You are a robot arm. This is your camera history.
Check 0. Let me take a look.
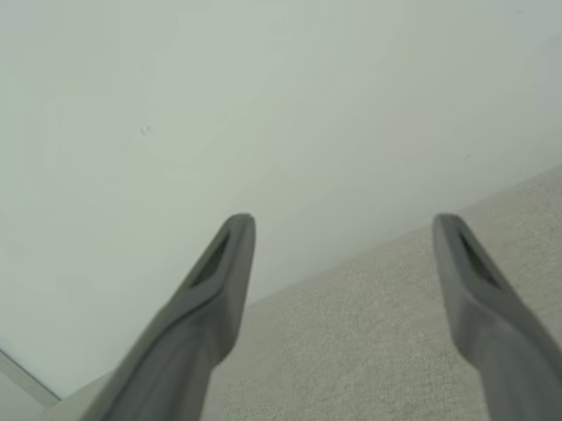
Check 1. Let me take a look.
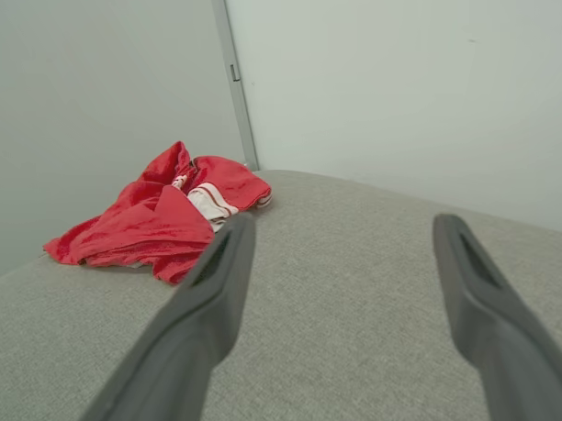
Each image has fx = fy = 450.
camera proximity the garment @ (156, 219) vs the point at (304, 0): The garment @ (156, 219).
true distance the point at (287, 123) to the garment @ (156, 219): 54.4 centimetres.
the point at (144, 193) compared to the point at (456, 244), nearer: The point at (456, 244).
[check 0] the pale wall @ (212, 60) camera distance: 61.4 centimetres.
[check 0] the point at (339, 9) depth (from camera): 54.5 centimetres.
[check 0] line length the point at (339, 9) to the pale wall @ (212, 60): 18.4 centimetres.
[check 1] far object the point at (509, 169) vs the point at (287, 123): The point at (287, 123).
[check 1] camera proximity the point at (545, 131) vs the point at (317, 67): The point at (545, 131).
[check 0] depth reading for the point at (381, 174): 62.8 centimetres.
